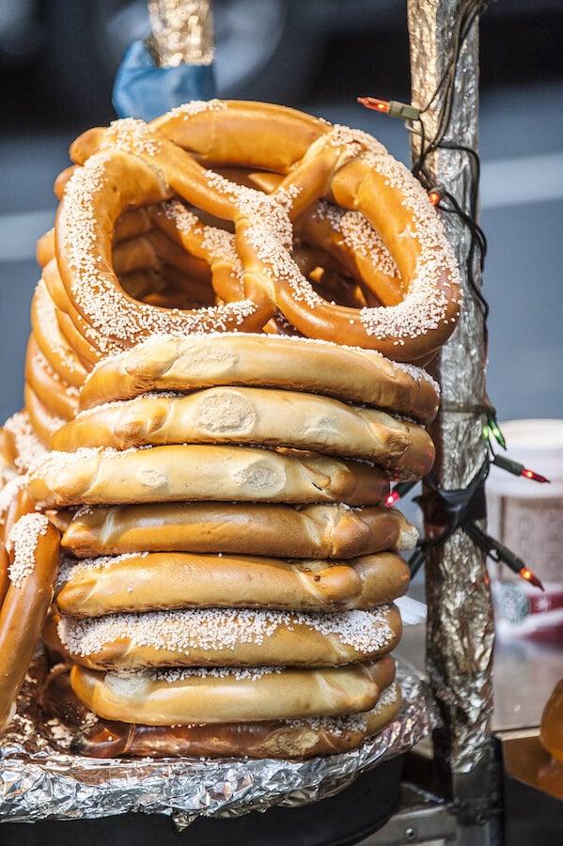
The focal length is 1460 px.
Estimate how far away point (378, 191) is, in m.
0.640
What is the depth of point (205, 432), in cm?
53.4
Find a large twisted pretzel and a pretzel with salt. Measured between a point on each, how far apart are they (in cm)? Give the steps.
Large twisted pretzel: pixel (257, 228), depth ≈ 61.4 cm
Pretzel with salt: pixel (302, 186), depth ≈ 63.6 cm
Gap in the image plane ≈ 2.9 cm
Depth gap = 63.6 - 61.4 = 2.2 cm
Total distance = sqrt(gap in the image plane^2 + depth gap^2) = sqrt(2.9^2 + 2.2^2) = 3.6 cm
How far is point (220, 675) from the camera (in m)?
0.545
